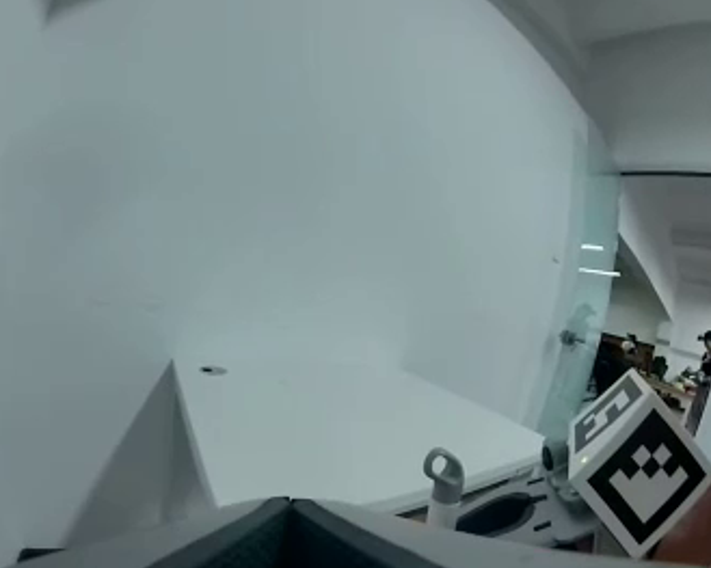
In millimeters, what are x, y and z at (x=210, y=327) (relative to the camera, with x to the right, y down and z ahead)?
(-381, 108, 799)

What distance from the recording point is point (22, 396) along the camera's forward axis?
1.686 feet

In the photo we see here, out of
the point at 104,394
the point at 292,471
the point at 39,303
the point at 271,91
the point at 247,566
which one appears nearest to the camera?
the point at 247,566

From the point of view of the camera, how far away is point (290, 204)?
2.985 ft

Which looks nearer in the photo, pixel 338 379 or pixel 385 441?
pixel 385 441

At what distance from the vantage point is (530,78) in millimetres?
1647

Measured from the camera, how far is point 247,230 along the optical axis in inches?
33.21

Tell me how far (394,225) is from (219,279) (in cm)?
60.6

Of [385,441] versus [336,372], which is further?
[336,372]

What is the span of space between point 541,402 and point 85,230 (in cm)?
246.7

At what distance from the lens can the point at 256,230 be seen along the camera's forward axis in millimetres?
859

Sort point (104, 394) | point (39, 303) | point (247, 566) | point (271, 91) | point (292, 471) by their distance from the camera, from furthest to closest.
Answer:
point (271, 91) → point (104, 394) → point (39, 303) → point (292, 471) → point (247, 566)

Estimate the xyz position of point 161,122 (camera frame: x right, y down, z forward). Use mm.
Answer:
(-460, -425, 700)

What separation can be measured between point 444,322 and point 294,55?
42.13 inches

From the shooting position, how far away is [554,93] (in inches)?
71.60

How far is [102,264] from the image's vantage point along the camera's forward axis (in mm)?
639

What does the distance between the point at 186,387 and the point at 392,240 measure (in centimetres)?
80.0

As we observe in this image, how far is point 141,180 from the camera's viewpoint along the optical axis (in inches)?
26.92

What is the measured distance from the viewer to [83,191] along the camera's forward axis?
1.986 ft

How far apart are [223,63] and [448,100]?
2.811ft

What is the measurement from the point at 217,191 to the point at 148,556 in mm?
863

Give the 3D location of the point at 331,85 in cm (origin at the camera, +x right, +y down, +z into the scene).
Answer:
(-5.4, -61.6, 96.1)
